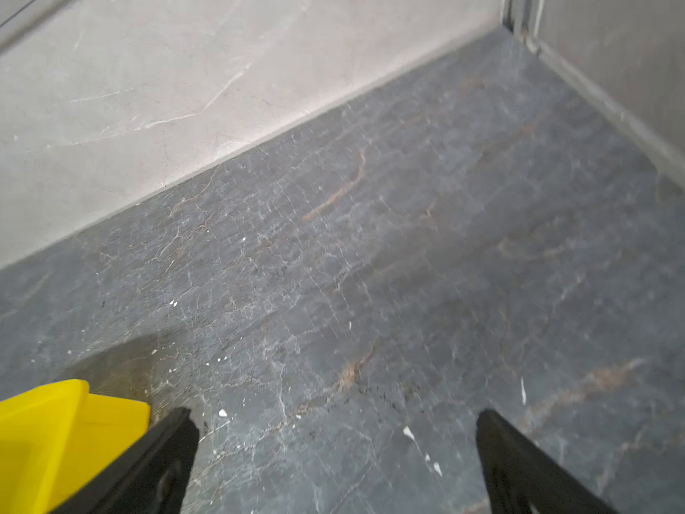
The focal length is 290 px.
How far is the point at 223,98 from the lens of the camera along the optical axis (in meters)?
0.411

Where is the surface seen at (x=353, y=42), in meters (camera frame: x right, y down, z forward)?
(0.015, -0.269, 0.385)

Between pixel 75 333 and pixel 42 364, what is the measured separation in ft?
0.180

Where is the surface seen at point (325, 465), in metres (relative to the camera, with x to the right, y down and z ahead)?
(-0.012, 0.141, 0.208)

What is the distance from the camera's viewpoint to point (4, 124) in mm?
391

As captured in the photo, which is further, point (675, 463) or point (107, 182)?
point (107, 182)

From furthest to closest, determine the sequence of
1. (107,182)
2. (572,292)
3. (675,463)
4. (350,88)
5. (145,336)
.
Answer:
(107,182) → (350,88) → (145,336) → (572,292) → (675,463)

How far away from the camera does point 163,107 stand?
1.335 feet

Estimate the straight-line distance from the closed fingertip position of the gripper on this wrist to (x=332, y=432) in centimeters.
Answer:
14.3

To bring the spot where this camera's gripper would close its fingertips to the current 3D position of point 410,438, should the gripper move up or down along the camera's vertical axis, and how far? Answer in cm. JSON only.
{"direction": "down", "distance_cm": 6.6}

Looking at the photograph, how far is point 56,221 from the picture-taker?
515mm

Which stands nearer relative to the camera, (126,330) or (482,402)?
(482,402)

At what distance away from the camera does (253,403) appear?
249 millimetres

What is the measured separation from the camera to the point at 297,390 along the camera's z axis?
0.791 feet

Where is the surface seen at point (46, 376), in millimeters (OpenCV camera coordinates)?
(-376, 142, 359)

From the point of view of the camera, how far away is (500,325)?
0.211m

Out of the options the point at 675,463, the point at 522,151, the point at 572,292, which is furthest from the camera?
the point at 522,151

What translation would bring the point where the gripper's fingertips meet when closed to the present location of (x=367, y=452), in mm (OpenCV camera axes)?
(20, 78, 109)

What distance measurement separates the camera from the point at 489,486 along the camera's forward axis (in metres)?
0.088

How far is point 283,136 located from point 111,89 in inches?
9.18

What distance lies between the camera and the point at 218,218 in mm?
383

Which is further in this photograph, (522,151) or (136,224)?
(136,224)

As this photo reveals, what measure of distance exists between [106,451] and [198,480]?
7.8 cm

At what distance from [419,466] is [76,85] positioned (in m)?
0.556

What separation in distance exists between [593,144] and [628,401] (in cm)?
19.2

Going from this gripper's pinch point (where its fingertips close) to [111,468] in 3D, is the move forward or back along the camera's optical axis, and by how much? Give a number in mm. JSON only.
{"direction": "back", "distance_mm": 29}

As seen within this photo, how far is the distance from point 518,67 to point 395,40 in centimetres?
16.1
